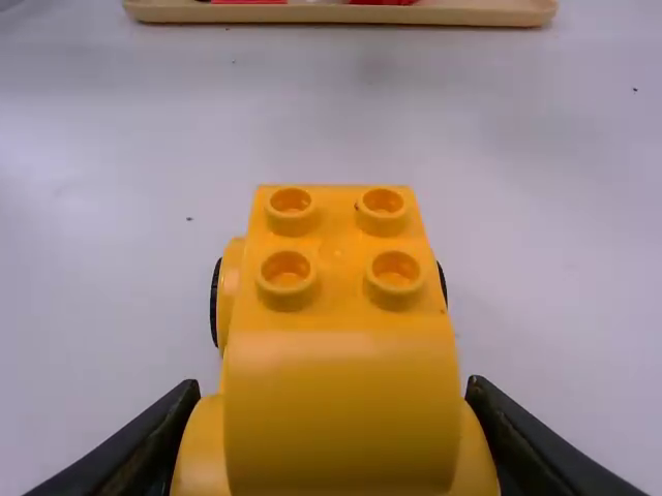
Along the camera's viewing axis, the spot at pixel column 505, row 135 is 22 centimetres out.
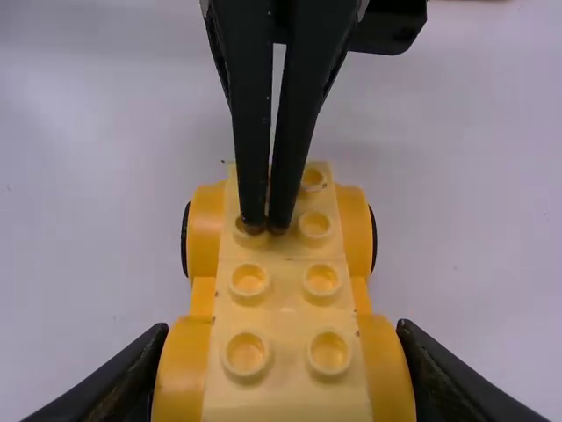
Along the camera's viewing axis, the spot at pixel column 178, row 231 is 14 centimetres out.
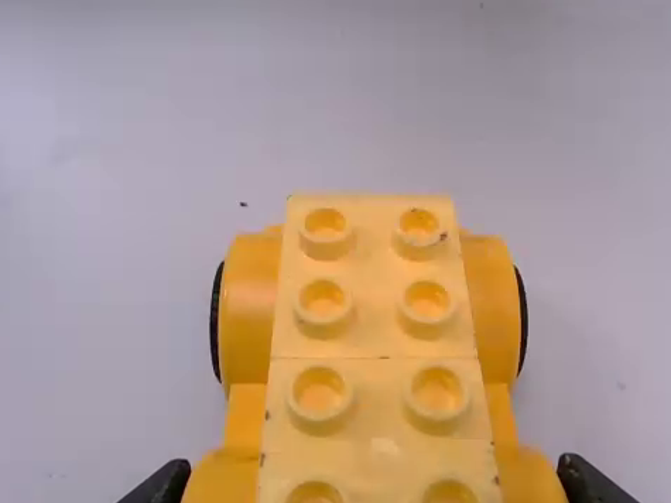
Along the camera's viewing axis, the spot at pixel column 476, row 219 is 16 centimetres out.
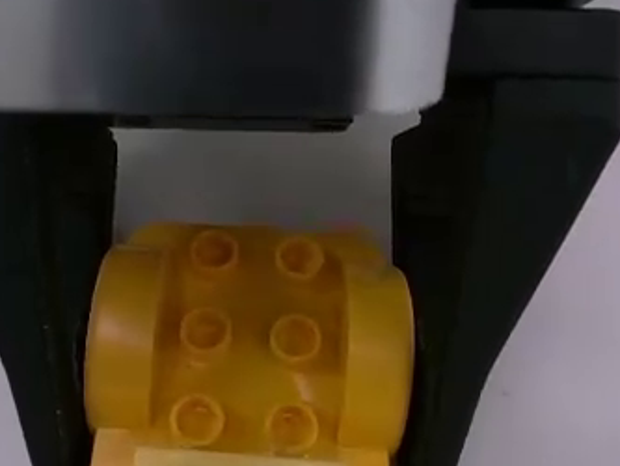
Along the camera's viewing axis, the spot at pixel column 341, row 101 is 6 centimetres out.
